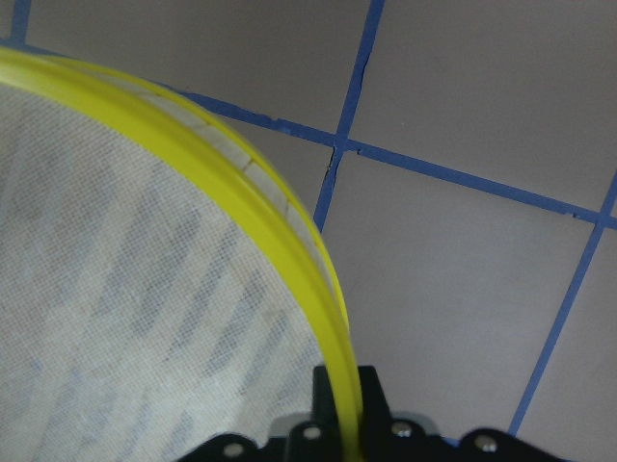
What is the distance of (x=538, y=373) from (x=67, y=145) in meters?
0.419

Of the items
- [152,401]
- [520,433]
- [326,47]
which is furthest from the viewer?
[520,433]

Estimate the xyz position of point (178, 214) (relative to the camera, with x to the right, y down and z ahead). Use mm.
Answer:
(-42, -4, 139)

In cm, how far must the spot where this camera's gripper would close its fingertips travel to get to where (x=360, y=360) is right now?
23.4

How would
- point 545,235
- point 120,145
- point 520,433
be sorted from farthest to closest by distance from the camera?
point 520,433 → point 545,235 → point 120,145

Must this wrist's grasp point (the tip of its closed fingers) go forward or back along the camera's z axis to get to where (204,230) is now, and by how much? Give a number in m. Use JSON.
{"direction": "back", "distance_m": 0.019}

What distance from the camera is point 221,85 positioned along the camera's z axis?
325 millimetres

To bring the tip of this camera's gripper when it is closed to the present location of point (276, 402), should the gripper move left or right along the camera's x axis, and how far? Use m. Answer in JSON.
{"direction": "left", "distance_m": 0.024}

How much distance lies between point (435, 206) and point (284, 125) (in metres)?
0.136

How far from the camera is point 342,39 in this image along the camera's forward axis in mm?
325

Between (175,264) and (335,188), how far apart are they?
217mm

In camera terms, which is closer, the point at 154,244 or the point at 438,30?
the point at 154,244

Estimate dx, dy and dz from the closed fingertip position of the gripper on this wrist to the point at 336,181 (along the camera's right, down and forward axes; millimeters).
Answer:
(7, -97, 189)

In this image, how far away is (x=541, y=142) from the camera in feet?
1.165

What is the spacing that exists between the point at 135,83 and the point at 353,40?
0.775 ft

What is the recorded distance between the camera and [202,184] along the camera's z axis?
0.353ft

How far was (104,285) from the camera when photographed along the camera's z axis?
148 mm

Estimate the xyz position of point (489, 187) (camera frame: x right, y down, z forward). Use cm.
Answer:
(14.1, -3.3, 36.0)

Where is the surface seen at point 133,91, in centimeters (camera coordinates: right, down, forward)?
(-4.6, -3.5, 11.4)

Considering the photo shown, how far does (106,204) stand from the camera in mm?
138

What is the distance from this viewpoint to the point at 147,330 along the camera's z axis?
0.498ft

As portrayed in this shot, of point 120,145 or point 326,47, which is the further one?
point 326,47

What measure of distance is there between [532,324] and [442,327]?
8.2cm

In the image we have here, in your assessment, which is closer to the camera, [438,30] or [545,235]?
[438,30]

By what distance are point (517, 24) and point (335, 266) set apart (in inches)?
9.07

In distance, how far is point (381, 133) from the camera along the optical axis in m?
0.343

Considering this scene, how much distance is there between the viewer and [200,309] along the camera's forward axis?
150 mm
